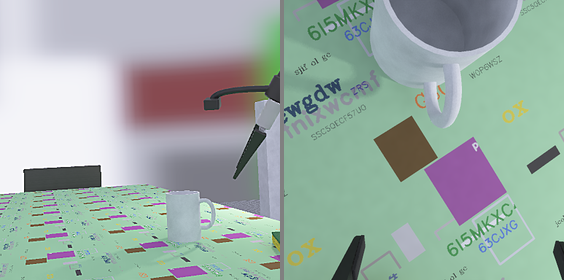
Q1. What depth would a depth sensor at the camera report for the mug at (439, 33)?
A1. around 31.2 centimetres

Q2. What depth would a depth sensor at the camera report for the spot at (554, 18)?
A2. around 33.6 centimetres

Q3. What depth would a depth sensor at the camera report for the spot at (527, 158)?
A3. around 32.9 centimetres

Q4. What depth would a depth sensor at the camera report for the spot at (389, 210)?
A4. around 30.5 centimetres

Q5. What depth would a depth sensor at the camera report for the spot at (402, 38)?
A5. around 20.6 centimetres

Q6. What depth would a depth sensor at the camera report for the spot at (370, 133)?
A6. around 30.3 centimetres

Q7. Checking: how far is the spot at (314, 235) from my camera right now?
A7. around 29.4 centimetres

